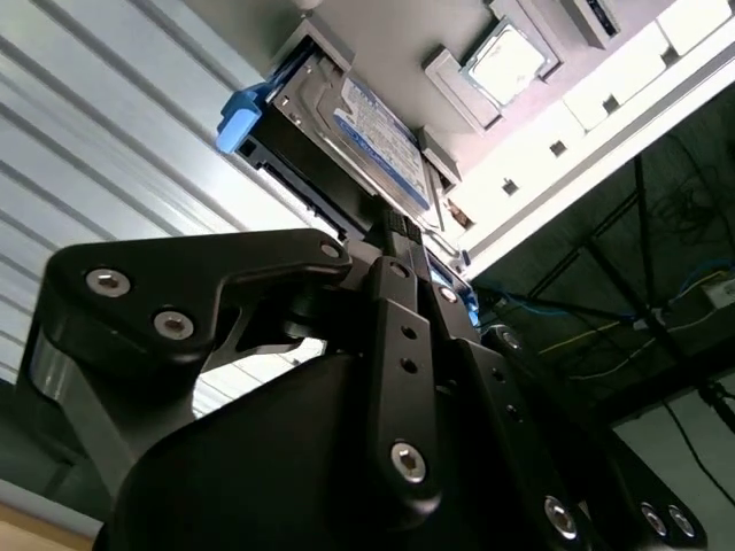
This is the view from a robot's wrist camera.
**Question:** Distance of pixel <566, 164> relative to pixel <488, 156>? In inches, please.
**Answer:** 2.2 inches

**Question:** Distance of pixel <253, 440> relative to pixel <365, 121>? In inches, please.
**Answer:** 6.9 inches

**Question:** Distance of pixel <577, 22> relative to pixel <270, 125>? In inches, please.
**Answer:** 8.0 inches

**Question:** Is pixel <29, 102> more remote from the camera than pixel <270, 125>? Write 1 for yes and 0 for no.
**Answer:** 1

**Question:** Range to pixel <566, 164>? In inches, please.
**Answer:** 12.3 inches

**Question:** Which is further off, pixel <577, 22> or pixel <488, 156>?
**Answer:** Pixel <488, 156>

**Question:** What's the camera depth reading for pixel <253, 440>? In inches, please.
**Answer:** 2.6 inches

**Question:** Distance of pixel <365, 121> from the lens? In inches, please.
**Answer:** 8.4 inches

